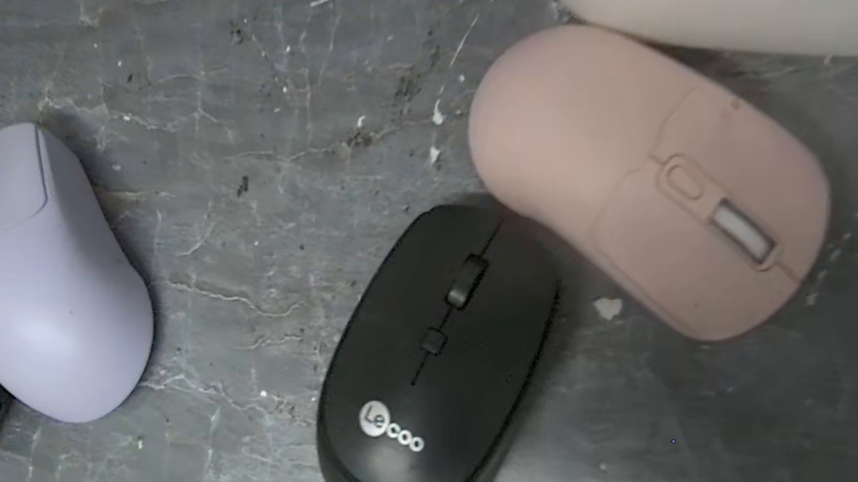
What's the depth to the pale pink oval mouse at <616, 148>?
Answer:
Roughly 17.7 cm.
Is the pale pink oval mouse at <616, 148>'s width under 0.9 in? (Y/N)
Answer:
N.
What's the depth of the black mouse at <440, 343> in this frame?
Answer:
Roughly 18.9 cm.
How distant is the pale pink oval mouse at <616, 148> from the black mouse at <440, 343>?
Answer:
Roughly 7.0 cm.
